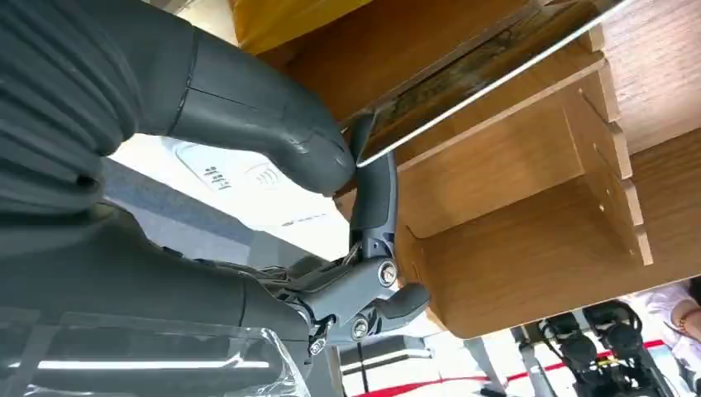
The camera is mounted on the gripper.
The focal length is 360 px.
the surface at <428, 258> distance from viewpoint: 22.5 cm
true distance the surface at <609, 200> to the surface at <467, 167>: 6.5 cm
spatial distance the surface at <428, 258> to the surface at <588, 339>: 172.2 cm
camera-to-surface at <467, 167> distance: 19.1 cm
